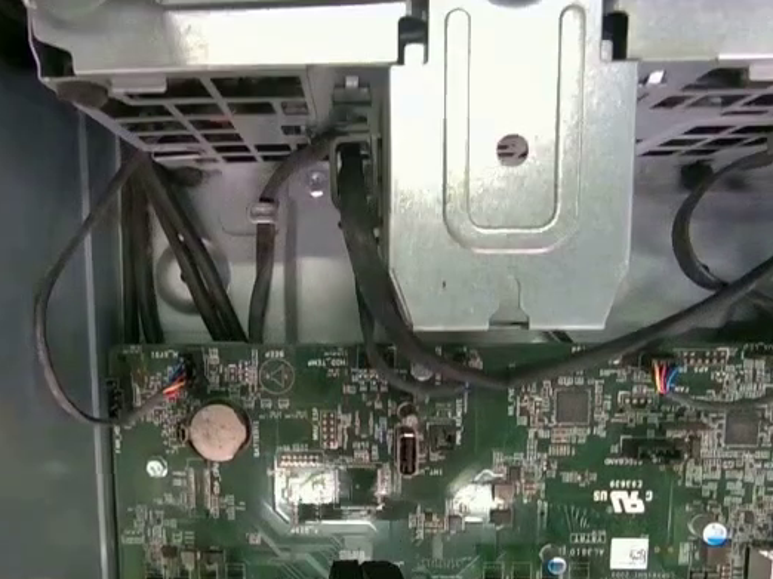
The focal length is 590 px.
Scanning the photo from top to bottom, do you reach the folded grey sheet-metal bracket after the round silver coin battery @ [218, 430]?
A. no
B. yes
Answer: A
Is it accurate to tell a viewer of this photo that the round silver coin battery @ [218, 430] sits on the right side of the folded grey sheet-metal bracket?
A. no
B. yes
Answer: A
To give the folded grey sheet-metal bracket more sideways clearance from the round silver coin battery @ [218, 430], which way should the folded grey sheet-metal bracket be slid in the image, left or right?
A. right
B. left
Answer: A
Relative to the round silver coin battery @ [218, 430], does the folded grey sheet-metal bracket belong to the foreground or the background of the shot?
A. the background
B. the foreground
Answer: B
